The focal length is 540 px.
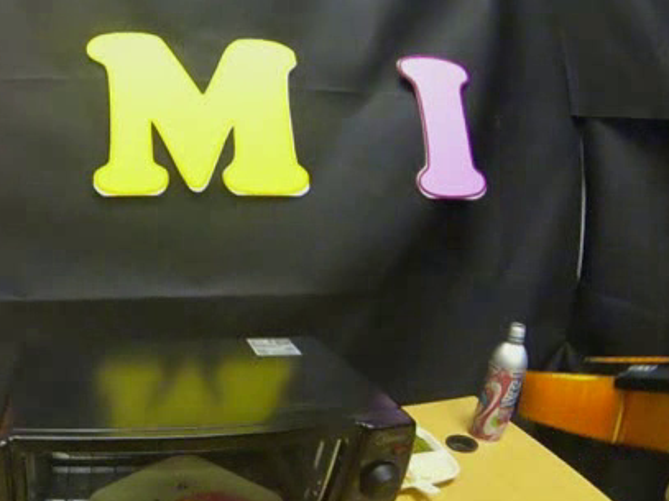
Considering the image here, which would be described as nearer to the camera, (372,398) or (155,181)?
(372,398)

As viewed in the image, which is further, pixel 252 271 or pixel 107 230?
pixel 252 271

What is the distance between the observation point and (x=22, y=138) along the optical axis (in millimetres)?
595

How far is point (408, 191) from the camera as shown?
0.904m

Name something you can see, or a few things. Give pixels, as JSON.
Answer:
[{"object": "oven", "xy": [201, 462]}]

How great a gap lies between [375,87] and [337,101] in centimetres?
9.0

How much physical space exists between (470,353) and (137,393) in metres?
0.789

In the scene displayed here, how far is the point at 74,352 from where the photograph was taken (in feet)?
1.393

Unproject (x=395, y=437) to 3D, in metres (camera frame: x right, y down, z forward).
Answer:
(0.056, 0.146, 0.367)

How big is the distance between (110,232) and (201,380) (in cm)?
35.8

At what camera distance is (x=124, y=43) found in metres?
0.662

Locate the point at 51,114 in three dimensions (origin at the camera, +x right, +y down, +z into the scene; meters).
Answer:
(-0.359, -0.221, 0.614)

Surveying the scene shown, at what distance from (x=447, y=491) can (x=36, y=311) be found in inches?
23.60

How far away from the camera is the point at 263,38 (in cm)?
77.2

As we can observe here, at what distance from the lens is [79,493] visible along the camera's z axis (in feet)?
1.253

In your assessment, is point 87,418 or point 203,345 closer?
point 87,418

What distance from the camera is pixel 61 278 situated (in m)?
0.630

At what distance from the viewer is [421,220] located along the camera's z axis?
919 mm
